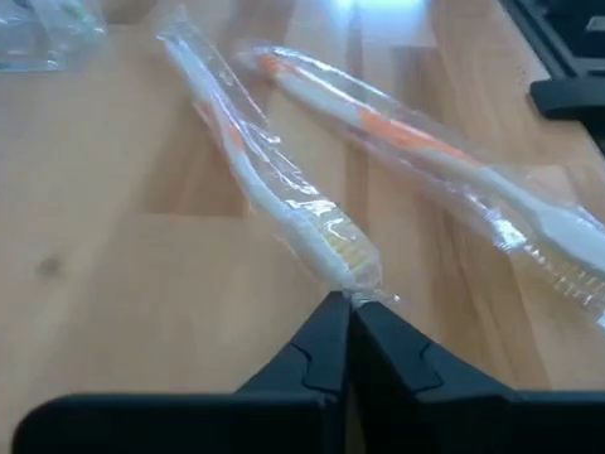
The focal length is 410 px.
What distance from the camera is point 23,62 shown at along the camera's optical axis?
210 mm

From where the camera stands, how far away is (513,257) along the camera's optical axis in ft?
0.415

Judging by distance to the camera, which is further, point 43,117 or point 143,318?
point 43,117

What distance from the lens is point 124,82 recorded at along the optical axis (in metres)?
0.198

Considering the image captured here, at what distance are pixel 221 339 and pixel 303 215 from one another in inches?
1.88

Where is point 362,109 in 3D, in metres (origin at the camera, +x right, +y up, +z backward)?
(0.026, 0.050, -0.174)

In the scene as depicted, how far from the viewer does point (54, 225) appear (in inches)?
5.34

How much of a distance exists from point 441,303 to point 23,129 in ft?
0.585

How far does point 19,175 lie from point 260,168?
0.292 ft

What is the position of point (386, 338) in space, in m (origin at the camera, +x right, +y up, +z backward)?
(0.016, -0.021, -0.076)

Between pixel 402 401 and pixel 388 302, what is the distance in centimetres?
5.5

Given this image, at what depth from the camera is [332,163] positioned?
0.514ft

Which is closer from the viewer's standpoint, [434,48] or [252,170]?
[252,170]

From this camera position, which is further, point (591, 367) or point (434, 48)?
point (434, 48)

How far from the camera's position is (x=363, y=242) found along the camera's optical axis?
12.7cm

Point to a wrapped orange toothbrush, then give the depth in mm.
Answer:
[266, 189], 144 mm

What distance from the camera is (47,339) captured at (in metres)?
0.108

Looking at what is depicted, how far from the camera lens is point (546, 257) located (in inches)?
4.87
